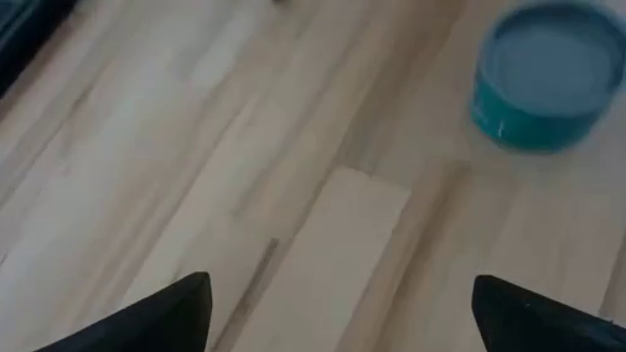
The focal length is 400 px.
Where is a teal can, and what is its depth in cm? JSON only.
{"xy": [558, 62], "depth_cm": 17.8}
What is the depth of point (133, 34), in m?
0.282
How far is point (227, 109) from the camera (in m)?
0.242
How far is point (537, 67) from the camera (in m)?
0.180
